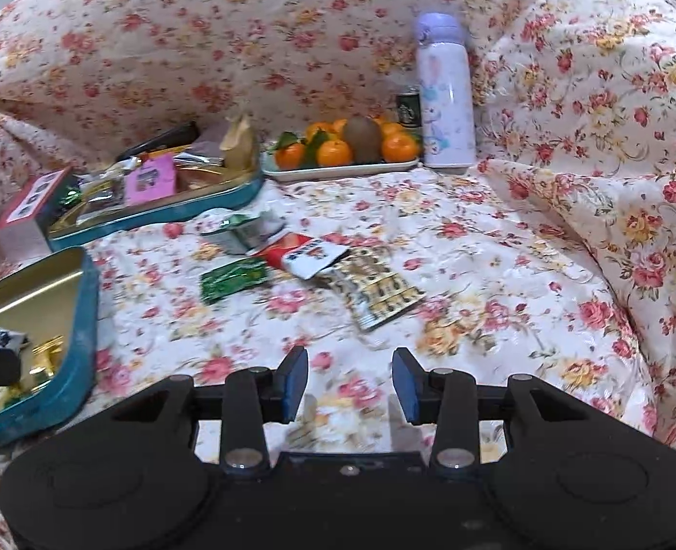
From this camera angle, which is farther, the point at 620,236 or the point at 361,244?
the point at 361,244

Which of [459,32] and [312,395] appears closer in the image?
[312,395]

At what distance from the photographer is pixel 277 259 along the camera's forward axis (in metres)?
0.288

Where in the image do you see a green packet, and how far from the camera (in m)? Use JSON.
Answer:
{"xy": [233, 280], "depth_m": 0.271}

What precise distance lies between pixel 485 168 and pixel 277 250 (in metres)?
0.246

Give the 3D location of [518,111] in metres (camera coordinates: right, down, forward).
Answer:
(0.210, -0.191, 0.354)

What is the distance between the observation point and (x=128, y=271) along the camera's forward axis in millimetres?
320

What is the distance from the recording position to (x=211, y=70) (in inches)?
16.41

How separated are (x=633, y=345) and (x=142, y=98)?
0.625 meters

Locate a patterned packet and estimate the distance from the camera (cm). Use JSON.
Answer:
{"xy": [376, 293], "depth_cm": 23.8}

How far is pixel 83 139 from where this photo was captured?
460 millimetres

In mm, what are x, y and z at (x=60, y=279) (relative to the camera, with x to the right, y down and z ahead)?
(-310, 7, 316)

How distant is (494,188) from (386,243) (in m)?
0.154

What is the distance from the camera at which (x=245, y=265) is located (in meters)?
0.279

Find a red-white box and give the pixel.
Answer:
(29,212)

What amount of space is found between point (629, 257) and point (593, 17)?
23.4 cm

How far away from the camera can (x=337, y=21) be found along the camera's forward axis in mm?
378

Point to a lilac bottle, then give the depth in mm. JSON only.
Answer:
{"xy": [443, 94], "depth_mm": 363}

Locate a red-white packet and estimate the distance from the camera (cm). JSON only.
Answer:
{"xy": [307, 252], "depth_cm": 28.2}

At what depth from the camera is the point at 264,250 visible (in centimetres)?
30.2

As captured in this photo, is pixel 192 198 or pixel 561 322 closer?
pixel 561 322

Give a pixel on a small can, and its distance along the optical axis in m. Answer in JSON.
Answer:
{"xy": [409, 103], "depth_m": 0.426}

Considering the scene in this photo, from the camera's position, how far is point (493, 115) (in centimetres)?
39.4
